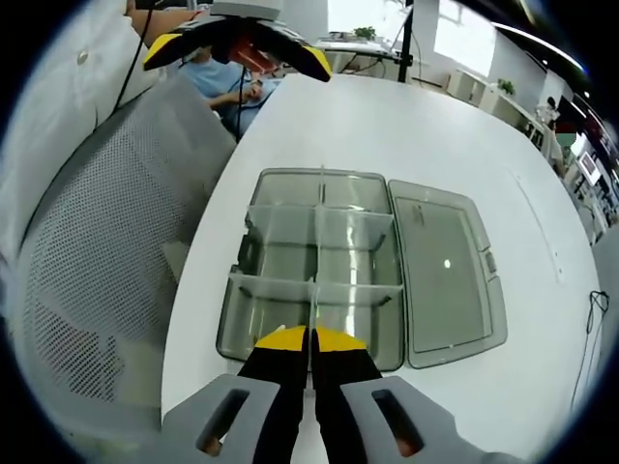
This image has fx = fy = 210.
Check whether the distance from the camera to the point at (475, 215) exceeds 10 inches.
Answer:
No
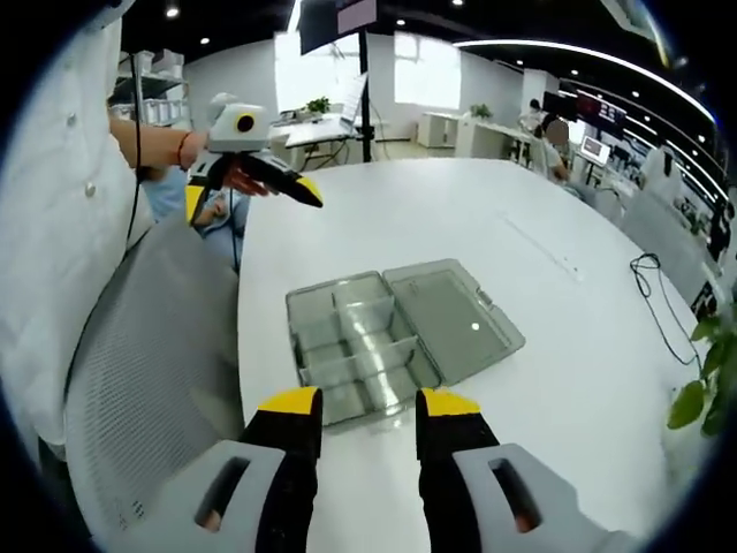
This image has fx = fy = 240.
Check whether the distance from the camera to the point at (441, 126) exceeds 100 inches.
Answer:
Yes
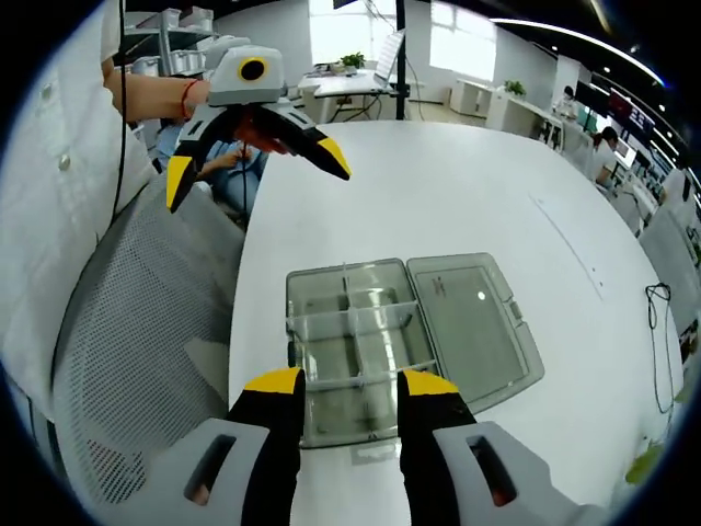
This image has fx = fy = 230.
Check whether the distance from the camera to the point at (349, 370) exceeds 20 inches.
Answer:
No
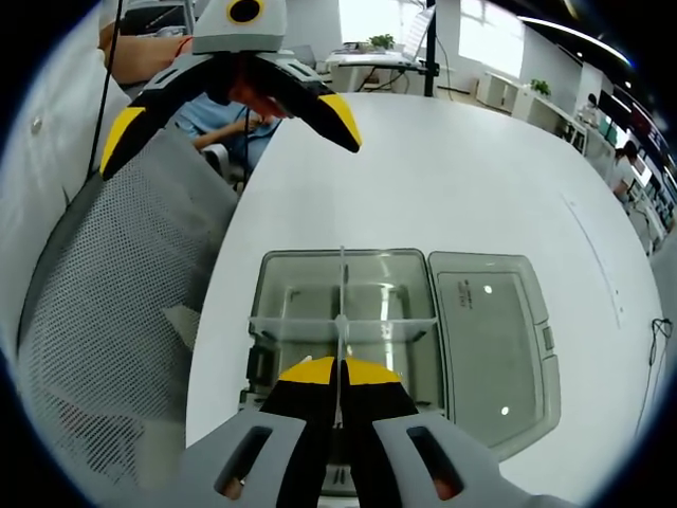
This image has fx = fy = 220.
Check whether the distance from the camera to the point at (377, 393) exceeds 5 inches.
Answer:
No
